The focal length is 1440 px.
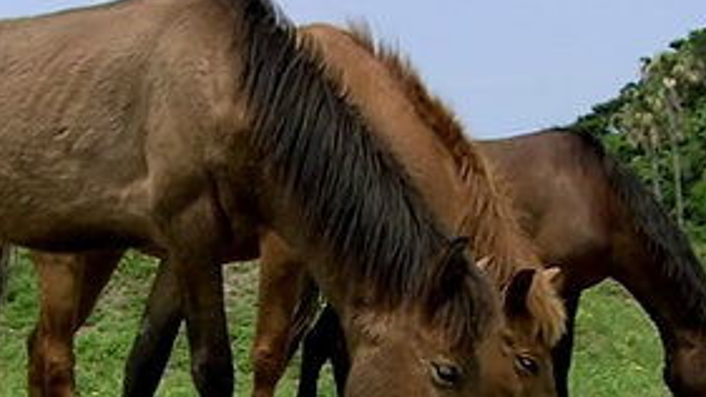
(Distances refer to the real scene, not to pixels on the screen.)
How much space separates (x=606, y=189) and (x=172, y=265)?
4917mm

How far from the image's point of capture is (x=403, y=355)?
17.5 feet

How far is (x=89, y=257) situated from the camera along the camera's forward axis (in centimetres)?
875

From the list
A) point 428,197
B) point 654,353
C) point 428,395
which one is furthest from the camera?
point 654,353

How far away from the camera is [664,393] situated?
1866cm

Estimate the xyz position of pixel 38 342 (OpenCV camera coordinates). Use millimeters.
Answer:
(-1909, 877, 8698)

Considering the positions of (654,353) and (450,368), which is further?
(654,353)

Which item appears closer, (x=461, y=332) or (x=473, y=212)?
(x=461, y=332)

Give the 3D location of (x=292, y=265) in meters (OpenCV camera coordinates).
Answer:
(-0.30, 0.33, 7.17)

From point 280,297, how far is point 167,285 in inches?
46.2

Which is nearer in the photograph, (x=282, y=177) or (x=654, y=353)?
(x=282, y=177)

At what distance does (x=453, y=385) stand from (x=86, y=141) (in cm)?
202

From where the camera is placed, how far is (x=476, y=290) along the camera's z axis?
5.43m

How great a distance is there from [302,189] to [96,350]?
15.1 metres

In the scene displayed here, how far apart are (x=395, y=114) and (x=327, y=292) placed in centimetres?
106

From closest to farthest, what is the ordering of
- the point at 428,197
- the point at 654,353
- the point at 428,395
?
1. the point at 428,395
2. the point at 428,197
3. the point at 654,353

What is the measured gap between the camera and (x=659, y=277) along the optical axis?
33.3 feet

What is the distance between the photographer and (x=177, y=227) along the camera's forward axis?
5868 millimetres

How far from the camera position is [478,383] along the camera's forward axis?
536 centimetres

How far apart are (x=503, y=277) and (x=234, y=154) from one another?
1.34 meters

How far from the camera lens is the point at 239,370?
64.5 feet

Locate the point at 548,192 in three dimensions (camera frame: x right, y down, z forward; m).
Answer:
(1.38, -0.04, 10.22)

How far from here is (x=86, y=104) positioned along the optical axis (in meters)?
6.28
